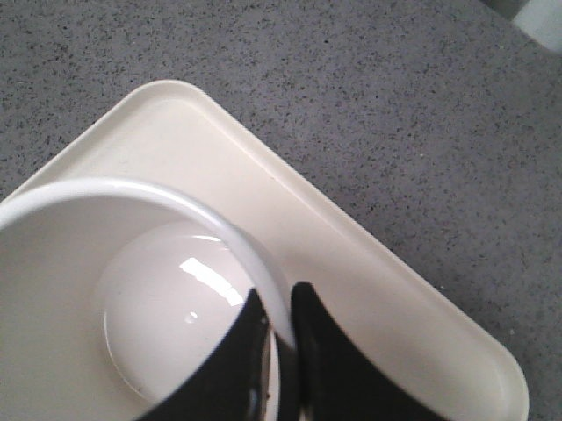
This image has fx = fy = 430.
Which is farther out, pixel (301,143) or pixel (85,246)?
Pixel (301,143) is more distant.
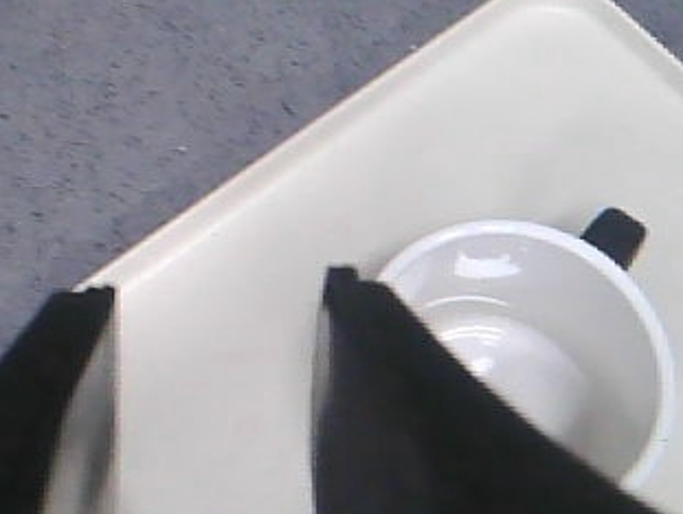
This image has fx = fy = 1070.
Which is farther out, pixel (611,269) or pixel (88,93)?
Pixel (88,93) is more distant.
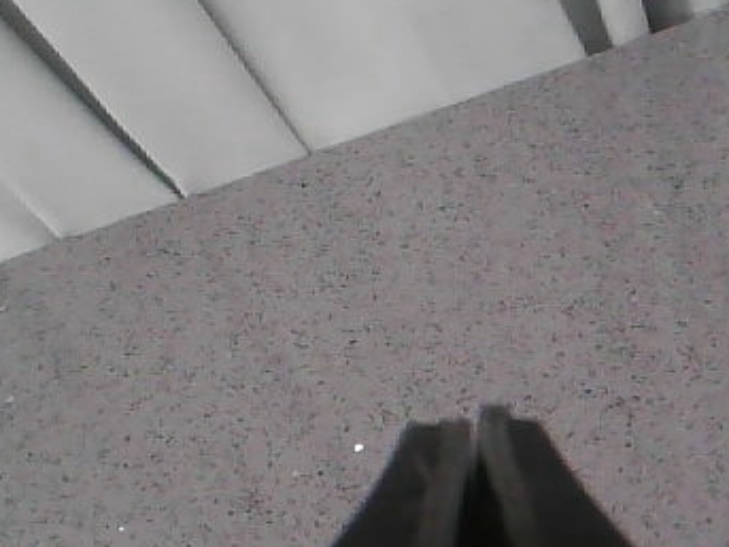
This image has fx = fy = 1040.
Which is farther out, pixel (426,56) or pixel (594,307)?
Pixel (426,56) is more distant.
